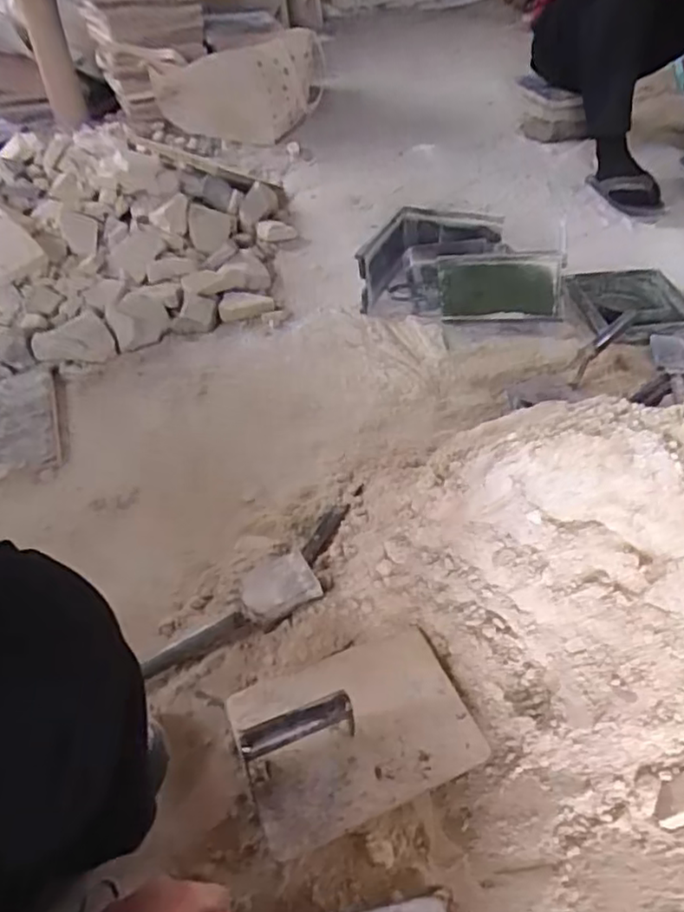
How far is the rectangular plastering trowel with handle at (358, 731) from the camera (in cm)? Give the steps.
Edge pixels: (247, 784), (456, 688)
True span ≈ 21.3 cm
Span in pixels = √((456 - 247)² + (784 - 688)²) = 230 px
Focal length ≈ 640 px
Depth = focal length · true span / span in pixels = 640 · 21.3 / 230 = 59.3 cm
